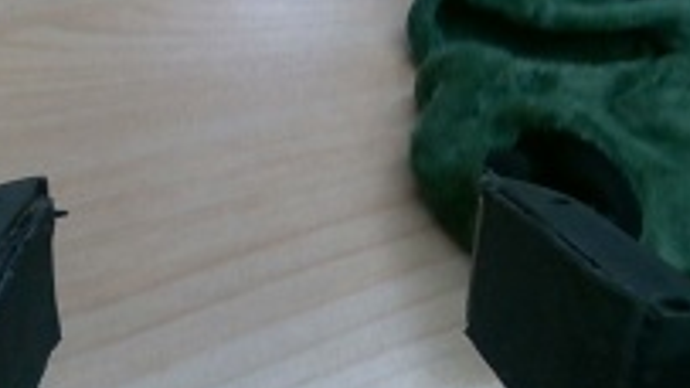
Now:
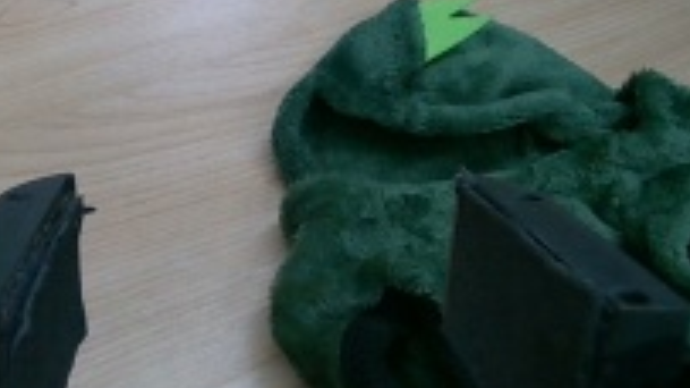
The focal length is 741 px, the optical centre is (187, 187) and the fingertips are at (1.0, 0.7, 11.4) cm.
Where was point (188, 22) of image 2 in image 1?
out of view
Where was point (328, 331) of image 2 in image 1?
[467, 164]
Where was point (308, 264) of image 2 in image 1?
[446, 115]
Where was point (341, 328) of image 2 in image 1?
[480, 160]
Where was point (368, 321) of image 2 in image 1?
[507, 154]
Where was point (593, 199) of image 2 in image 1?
out of view
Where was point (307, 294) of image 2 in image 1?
[446, 137]
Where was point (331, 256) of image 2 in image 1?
[467, 109]
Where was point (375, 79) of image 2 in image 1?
out of view
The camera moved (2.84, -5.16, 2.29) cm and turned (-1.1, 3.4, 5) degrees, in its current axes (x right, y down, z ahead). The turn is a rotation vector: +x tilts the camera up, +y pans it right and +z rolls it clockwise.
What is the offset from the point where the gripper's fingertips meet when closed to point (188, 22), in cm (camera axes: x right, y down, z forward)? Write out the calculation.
In image 1: out of view, so can't triangulate
Estimated depth ≈ 27.2 cm
Right of the camera = (x − centre x) × depth / focal length = (188 − 187) × 27.2 / 741 = 0.0 cm
Down from the camera = (y − centre y) × depth / focal length = (22 − 187) × 27.2 / 741 = -6.1 cm
Offset = (right, down, depth) − fingertips = (0.0, -6.1, 27.2) − (1.0, 0.7, 11.4) = (-1.0, -6.8, 15.8) cm
Is that point where the fingertips would close? no
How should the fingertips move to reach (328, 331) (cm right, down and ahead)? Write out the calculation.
In image 1: (467, 164)
Lens distortion: small
Without the rotation = (467, 164) rotated by (1.1, -3.4, -5) degrees = (415, 128)
Parallax in y = 128 − 331 = -203 px
Pixels from centre = 128 − 187 = -59 px
Depth = (focal length × move down − pixels from centre × move ahead) / parallax = (741 × (-5.16) − (-59) × 2.29) / (-203) = (-3823.56 − (-135.11)) / (-203) = -3688.45 / (-203) = 18.2 cm
Right of the camera = (x − centre x) × depth / focal length = (328 − 187) × 18.2 / 741 = 3.5 cm
Down from the camera = (y − centre y) × depth / focal length = (331 − 187) × 18.2 / 741 = 3.5 cm
Offset = (right, down, depth) − fingertips = (3.5, 3.5, 18.2) − (1.0, 0.7, 11.4) = (2.5, 2.8, 6.8) cm
Is that point where the fingertips would close? no
